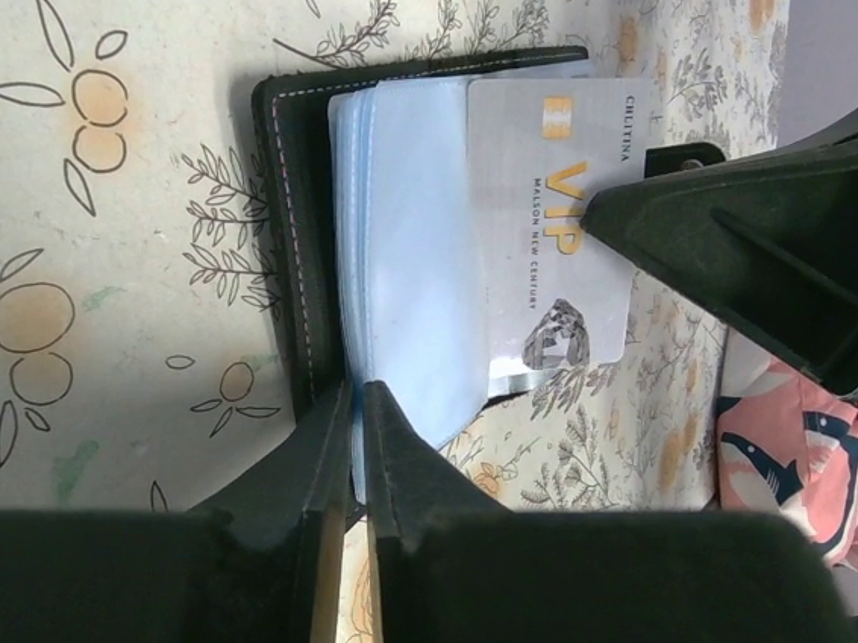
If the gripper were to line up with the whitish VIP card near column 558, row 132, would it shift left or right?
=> I'm going with right.
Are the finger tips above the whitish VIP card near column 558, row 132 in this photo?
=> No.
